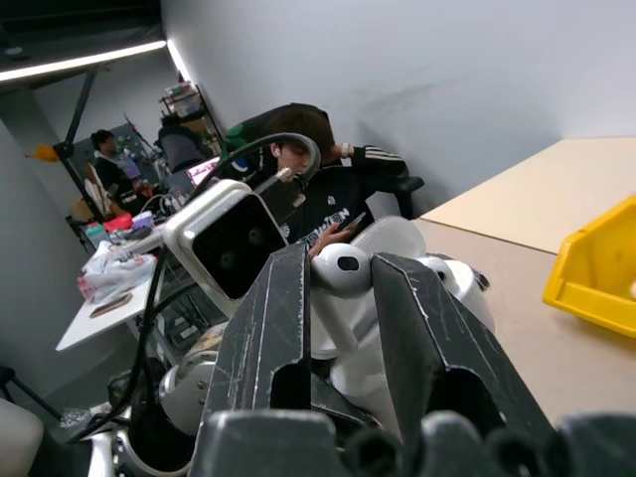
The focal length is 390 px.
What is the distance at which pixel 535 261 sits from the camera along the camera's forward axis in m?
0.475

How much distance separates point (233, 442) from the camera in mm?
44

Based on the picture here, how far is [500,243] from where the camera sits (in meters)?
0.545

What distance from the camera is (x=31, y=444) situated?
26.1 centimetres

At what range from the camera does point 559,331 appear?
0.356 m

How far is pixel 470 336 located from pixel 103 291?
1.722 m

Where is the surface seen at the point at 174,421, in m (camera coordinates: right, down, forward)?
(-0.093, 0.123, 0.261)

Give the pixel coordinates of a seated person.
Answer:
[319, 188]

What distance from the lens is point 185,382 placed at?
255 millimetres

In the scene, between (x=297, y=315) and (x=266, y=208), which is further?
(x=266, y=208)

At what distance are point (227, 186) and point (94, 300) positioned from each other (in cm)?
164.4

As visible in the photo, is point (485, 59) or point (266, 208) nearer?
point (266, 208)

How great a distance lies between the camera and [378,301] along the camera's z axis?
0.320 feet

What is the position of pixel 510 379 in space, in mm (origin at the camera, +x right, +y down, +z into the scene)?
(31, 22, 60)

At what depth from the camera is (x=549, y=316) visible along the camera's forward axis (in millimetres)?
379

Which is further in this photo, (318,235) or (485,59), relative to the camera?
(318,235)

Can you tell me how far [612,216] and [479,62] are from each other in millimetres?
696

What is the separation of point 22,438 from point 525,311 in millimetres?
438
